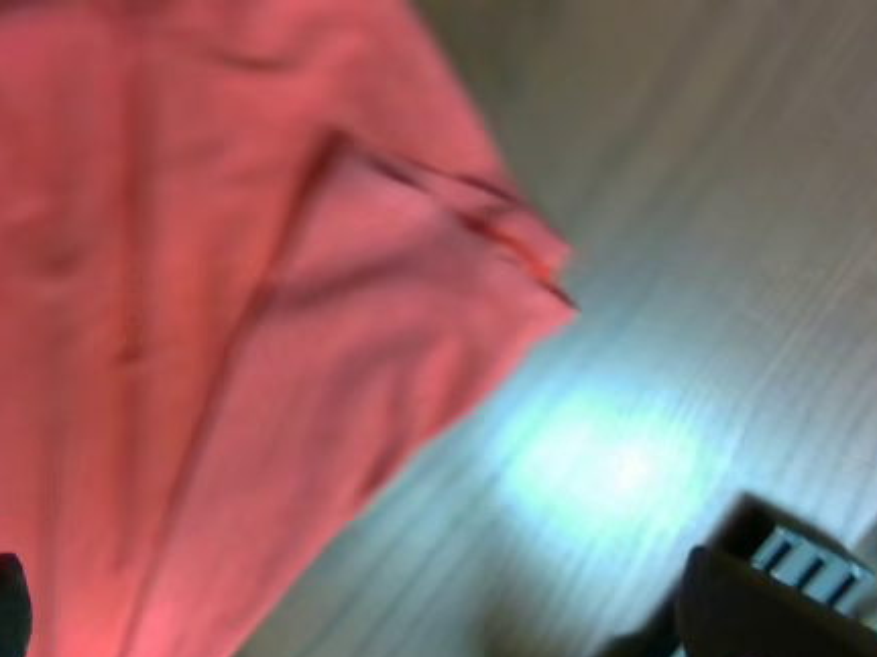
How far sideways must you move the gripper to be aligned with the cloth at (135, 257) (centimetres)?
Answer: Roughly 9.5 cm to the left for the cloth at (135, 257).
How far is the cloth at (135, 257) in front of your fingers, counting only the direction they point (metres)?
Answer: 0.210 m in the pointing direction.
